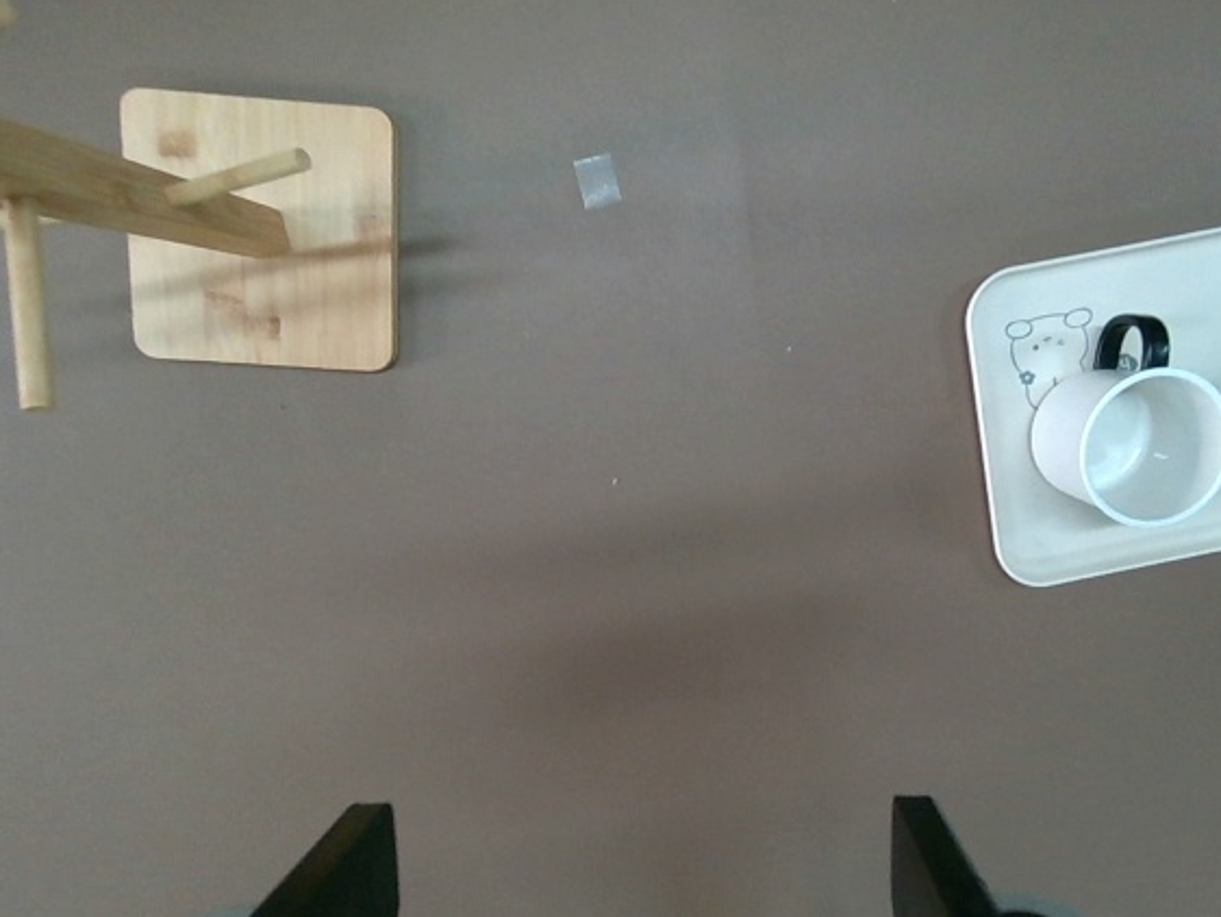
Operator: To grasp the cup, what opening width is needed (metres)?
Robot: 0.107 meters
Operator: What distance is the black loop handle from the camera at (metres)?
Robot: 0.499 meters
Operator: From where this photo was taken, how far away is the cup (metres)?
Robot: 0.580 meters
